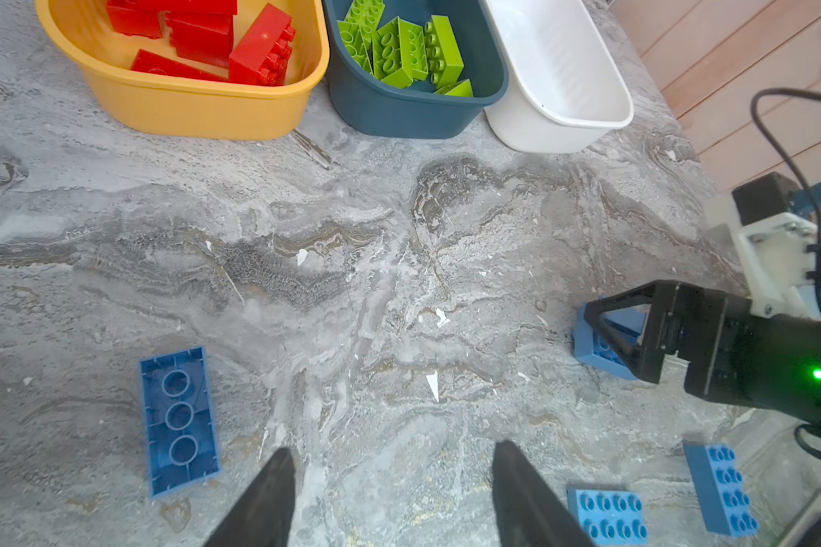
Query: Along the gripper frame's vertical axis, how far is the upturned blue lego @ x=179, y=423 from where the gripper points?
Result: down: 7.3 centimeters
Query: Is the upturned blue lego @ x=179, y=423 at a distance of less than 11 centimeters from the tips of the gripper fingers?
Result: no
